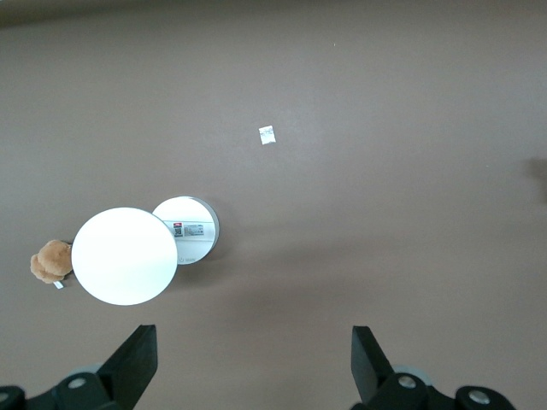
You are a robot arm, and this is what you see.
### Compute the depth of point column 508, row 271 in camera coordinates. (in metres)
0.600 metres, roughly.

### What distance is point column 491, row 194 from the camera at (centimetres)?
About 58.9 centimetres.

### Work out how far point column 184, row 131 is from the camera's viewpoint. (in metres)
Estimated at 0.584 metres.

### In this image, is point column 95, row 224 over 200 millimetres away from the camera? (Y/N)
Y

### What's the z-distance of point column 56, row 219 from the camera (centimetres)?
60.0 centimetres, roughly.

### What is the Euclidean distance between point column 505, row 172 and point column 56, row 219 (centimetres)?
Just about 81.4 centimetres.

